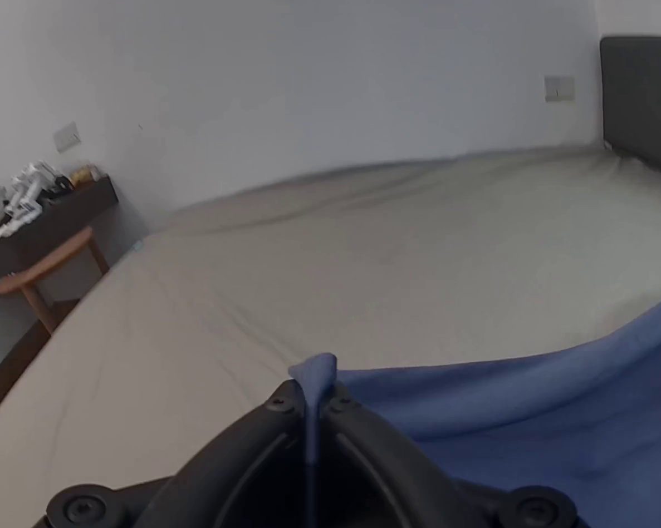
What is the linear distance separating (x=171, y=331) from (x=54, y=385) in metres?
0.286

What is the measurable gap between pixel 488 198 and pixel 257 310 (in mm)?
651

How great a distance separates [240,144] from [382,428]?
3.973 ft

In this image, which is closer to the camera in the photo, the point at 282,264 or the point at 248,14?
the point at 282,264

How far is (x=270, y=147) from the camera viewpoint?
1132 millimetres

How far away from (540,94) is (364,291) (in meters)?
1.176

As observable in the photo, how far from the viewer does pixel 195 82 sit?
98.6cm

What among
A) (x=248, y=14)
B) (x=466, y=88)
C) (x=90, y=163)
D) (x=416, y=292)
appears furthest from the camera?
(x=90, y=163)

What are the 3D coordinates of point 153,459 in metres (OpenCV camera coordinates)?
(-0.225, 0.260, 0.321)

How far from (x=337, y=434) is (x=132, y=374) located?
0.532 metres

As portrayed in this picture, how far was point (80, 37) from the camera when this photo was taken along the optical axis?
2.672ft

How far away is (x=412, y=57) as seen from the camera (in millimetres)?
955

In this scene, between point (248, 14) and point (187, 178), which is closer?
point (248, 14)

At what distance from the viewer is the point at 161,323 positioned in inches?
22.69

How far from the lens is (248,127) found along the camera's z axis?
3.571ft

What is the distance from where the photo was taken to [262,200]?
1.079 meters

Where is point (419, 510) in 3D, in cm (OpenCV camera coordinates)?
(1.8, 5.0, 5.0)

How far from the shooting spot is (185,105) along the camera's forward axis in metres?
1.033

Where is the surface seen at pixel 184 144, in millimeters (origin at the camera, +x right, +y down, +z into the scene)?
(-582, -475, 1112)

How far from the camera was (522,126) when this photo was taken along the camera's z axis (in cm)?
107.0

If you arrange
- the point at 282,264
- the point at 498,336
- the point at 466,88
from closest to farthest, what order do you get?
the point at 498,336 → the point at 282,264 → the point at 466,88

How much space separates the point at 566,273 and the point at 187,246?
95.3 cm

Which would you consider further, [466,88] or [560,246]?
[466,88]
